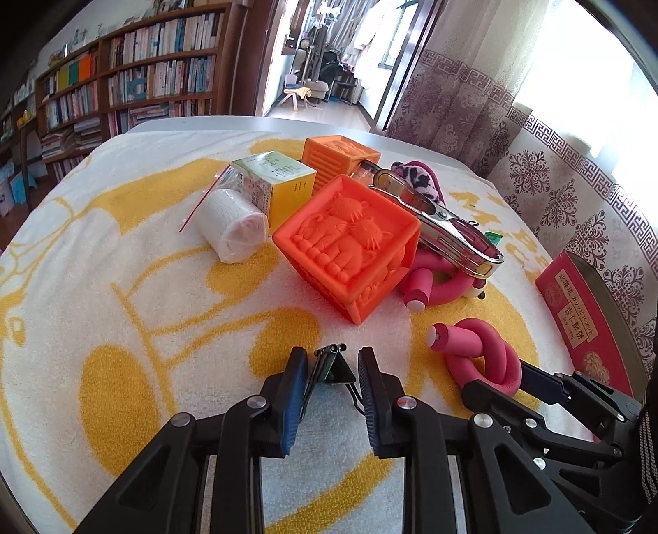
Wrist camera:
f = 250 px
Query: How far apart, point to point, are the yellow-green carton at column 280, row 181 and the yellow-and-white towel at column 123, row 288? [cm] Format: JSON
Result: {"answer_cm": 12.4}
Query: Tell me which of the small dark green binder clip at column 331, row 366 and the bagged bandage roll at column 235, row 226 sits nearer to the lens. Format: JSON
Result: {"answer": "small dark green binder clip"}
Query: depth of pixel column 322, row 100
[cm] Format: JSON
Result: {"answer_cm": 317.5}
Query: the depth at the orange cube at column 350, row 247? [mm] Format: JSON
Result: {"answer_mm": 111}
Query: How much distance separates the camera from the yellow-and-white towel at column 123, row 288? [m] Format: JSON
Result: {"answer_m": 0.120}
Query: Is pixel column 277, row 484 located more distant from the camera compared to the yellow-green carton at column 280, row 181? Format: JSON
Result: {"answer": false}
